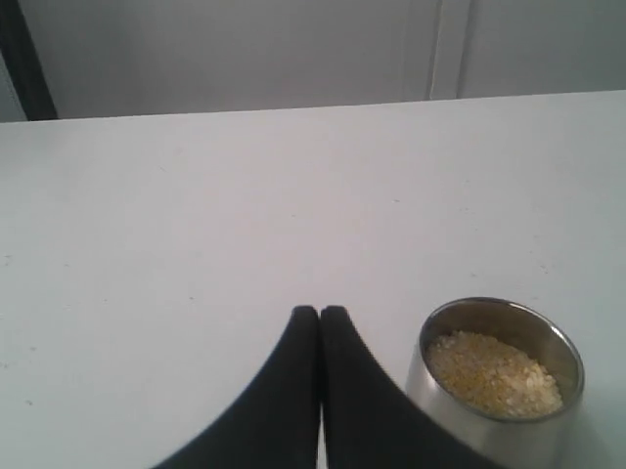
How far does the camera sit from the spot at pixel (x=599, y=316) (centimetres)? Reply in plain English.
About 31.5 cm.
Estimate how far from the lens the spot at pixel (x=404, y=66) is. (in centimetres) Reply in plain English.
Roughly 101.1 cm.
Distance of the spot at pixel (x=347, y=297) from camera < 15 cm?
No
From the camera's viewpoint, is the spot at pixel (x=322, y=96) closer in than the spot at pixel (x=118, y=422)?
No
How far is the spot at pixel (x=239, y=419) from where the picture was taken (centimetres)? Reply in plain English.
Its depth is about 7.0 cm.
